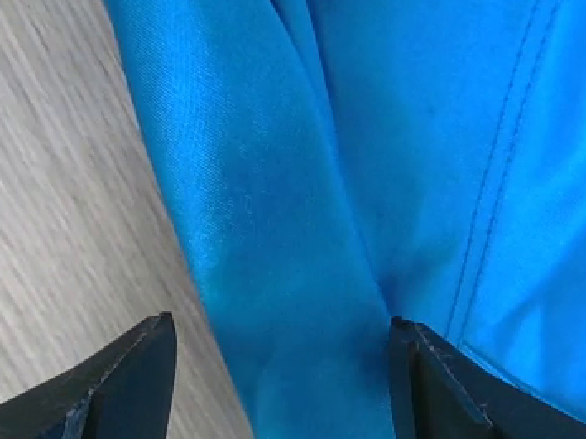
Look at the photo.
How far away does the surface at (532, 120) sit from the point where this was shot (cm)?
about 17.2 centimetres
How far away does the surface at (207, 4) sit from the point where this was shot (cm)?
about 13.8 centimetres
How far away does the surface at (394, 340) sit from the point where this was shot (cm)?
about 15.1 centimetres
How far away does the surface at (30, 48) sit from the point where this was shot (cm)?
about 16.0 centimetres
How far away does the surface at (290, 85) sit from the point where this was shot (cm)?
about 14.6 centimetres
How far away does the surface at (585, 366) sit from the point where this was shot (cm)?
about 18.4 centimetres
